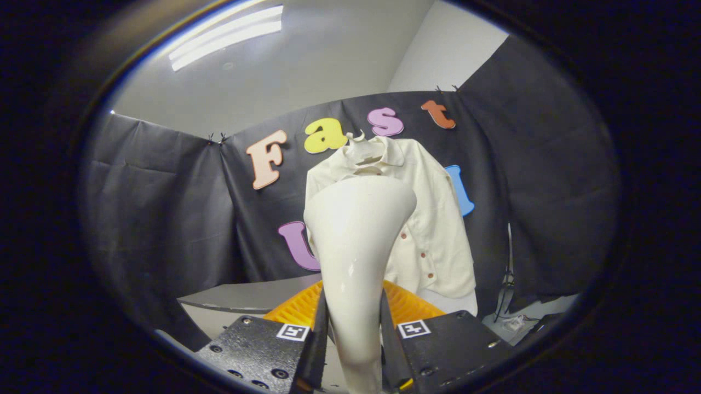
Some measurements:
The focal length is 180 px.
Looking at this photo, what's the depth of the point at (214,148)?
81.6 cm

Of the cream shirt at (432,219) and the garment steamer at (356,257), which one is farther from the camera?
the cream shirt

From this vantage point, how far off is the point at (418,109)?
90.2 cm

So how far away from us is the point at (397,135) in this picture?
85.3 cm

